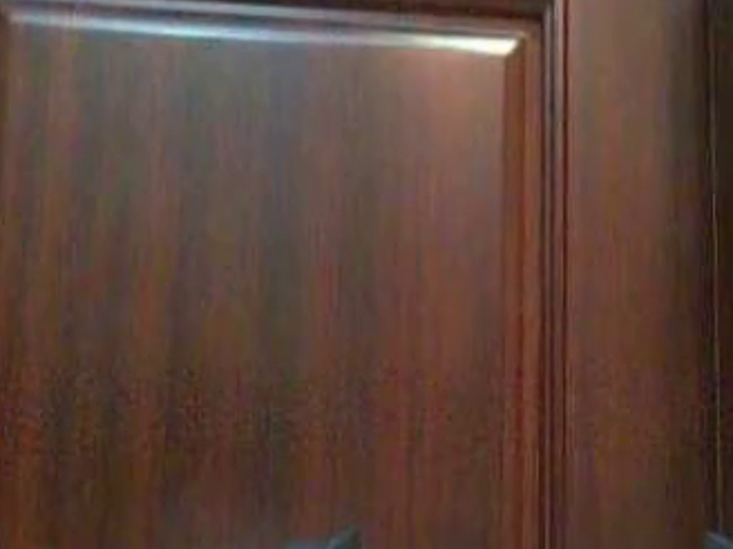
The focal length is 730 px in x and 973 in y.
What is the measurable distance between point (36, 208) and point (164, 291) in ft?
0.317

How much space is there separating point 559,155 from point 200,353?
0.282 meters

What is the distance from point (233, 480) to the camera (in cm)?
52.6

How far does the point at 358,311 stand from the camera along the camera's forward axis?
53.3 centimetres

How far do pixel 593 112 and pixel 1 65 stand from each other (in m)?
0.426

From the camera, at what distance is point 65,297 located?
0.546 m

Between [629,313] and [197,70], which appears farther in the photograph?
[197,70]

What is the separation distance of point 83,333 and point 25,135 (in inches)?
4.47

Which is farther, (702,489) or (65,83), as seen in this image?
(65,83)

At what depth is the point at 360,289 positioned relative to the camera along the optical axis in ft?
1.755

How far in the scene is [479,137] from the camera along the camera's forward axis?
1.775ft

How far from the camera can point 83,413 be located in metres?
0.537

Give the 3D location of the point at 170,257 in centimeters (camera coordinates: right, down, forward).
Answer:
(-13.3, -0.8, 54.5)

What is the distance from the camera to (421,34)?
55.3cm

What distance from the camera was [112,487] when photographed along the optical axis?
531mm

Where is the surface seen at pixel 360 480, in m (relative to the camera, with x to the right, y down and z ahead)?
(-0.001, 0.110, 0.521)

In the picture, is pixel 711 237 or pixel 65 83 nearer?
pixel 711 237

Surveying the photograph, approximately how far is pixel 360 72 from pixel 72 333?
0.244 metres

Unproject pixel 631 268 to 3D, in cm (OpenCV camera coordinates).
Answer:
(20.0, -0.4, 52.0)

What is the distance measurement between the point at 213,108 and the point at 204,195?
4.8 cm

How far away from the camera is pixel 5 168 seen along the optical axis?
0.558 m
